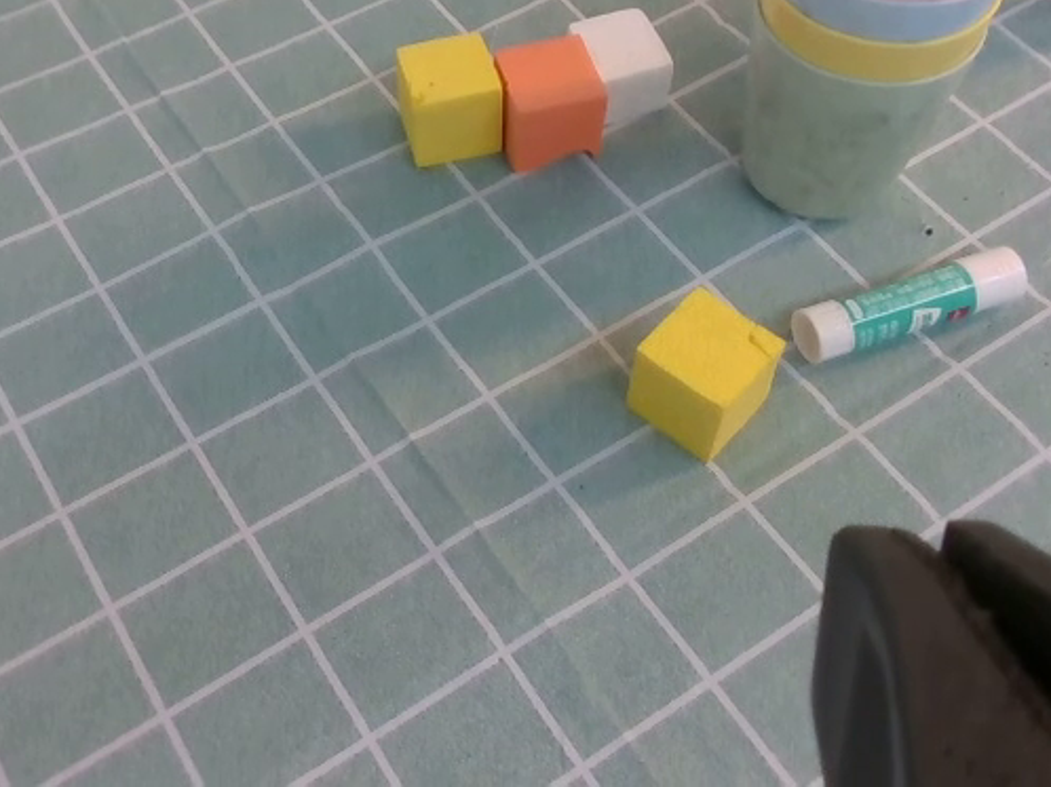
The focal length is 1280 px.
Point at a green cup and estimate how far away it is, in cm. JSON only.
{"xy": [832, 138], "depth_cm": 43.9}
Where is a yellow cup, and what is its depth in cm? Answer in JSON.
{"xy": [855, 58], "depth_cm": 40.8}
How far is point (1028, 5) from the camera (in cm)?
56.3
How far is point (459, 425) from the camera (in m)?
0.439
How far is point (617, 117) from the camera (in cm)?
51.7
